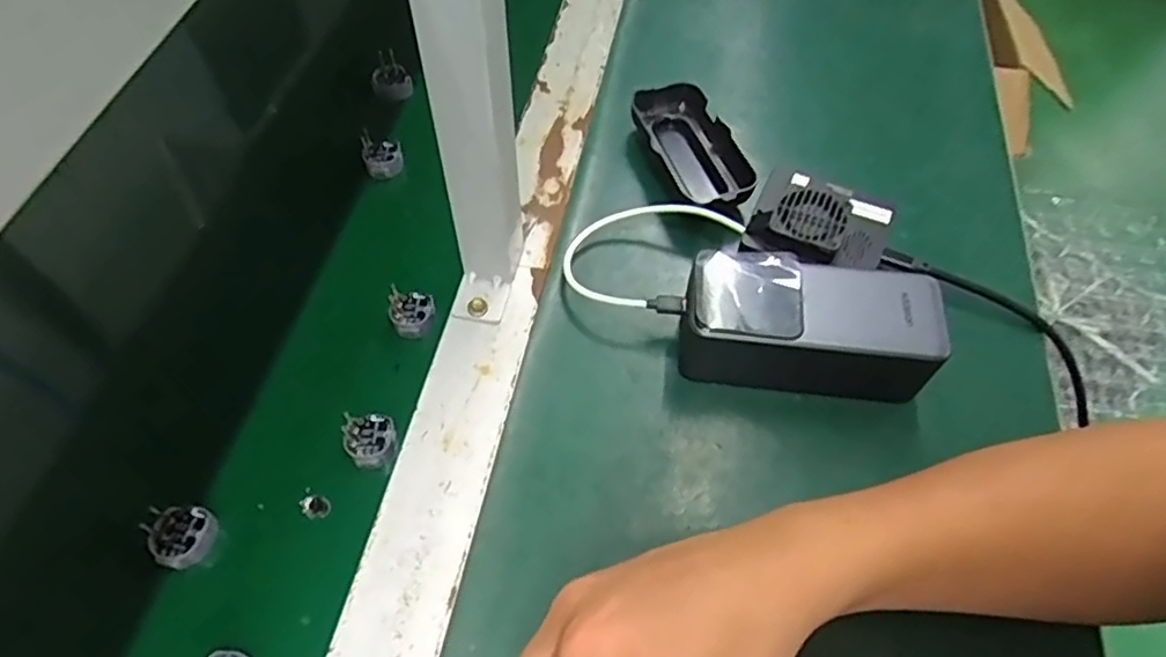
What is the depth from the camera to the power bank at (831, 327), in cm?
37.6
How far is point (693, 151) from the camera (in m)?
0.462
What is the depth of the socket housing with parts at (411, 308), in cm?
41.6
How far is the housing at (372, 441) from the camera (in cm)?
37.0
